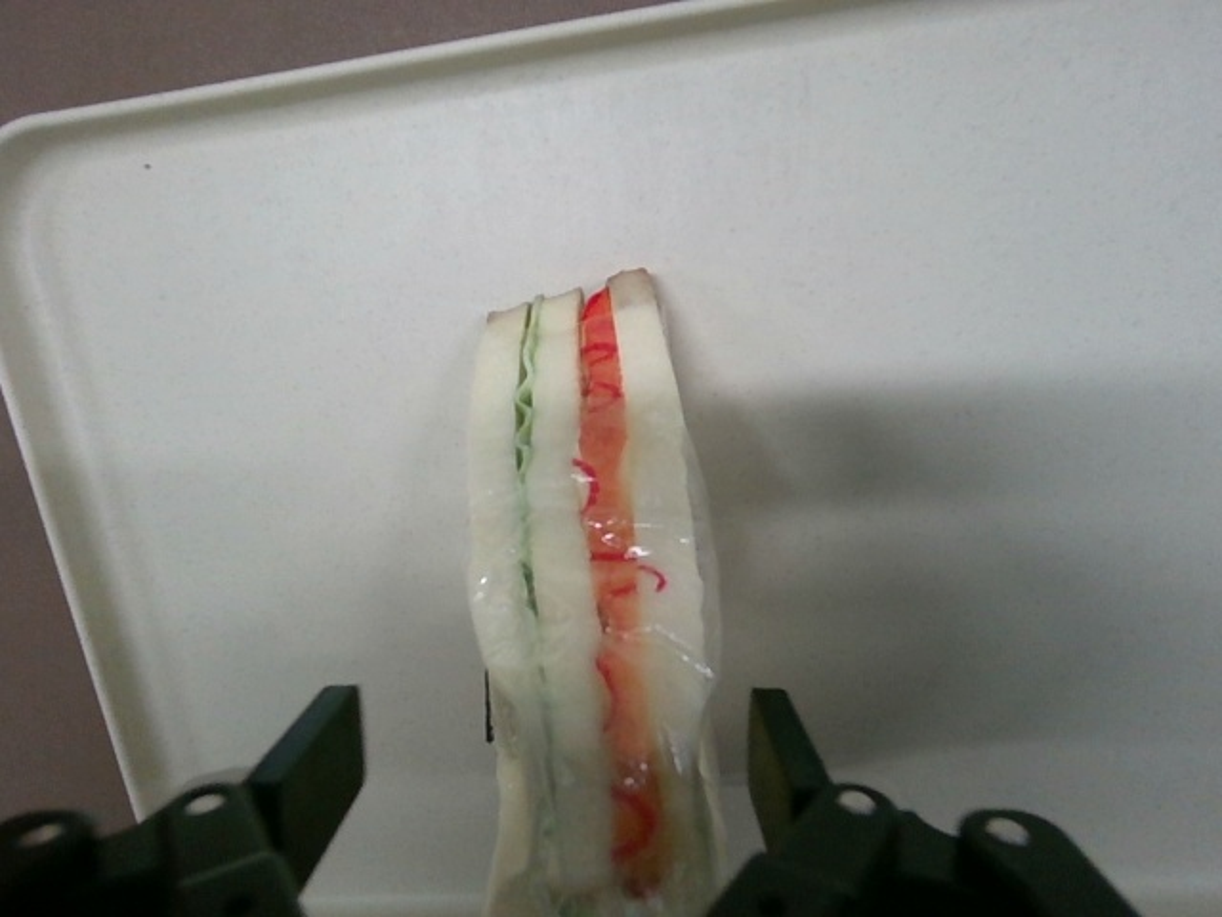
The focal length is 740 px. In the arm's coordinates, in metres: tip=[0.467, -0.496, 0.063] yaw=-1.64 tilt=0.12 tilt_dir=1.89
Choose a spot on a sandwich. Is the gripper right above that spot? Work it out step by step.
Sandwich: at (594, 574)
Spot straight below the gripper: (561, 705)
Gap right in the picture ≈ 0.011 m
Gap up in the picture ≈ 0.036 m
Picture right, in the arm's axes = (cos(yaw), sin(yaw)) = (cos(-1.64), sin(-1.64)) = (-0.069, -0.998)
Picture up, in the arm's axes = (-sin(yaw), cos(yaw)) = (0.998, -0.069)
Move = gap right · picture right + gap up · picture up = 0.011 · (-0.069, -0.998) + 0.036 · (0.998, -0.069) = (0.035, -0.013) m
Goal = tip + move = (0.467, -0.496) + (0.035, -0.013) = (0.502, -0.509) m
Length of the move = √(0.035² + (-0.013)²) = 0.037 m
Lined up (within 0.02 m)? 0.037 ≥ 0.02, so no
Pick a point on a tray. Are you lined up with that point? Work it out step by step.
Tray: at (953, 287)
Spot straight below the gripper: (561, 705)
Gap right in the picture ≈ 0.094 m
Gap up in the picture ≈ 0.091 m
Picture right, in the arm's axes = (cos(yaw), sin(yaw)) = (cos(-1.64), sin(-1.64)) = (-0.069, -0.998)
Picture up, in the arm's axes = (-sin(yaw), cos(yaw)) = (0.998, -0.069)
Move = gap right · picture right + gap up · picture up = 0.094 · (-0.069, -0.998) + 0.091 · (0.998, -0.069) = (0.084, -0.100) m
Goal = tip + move = (0.467, -0.496) + (0.084, -0.100) = (0.551, -0.596) m
Length of the move = √(0.084² + (-0.100)²) = 0.131 m
Lined up (within 0.02 m)? 0.131 ≥ 0.02, so no
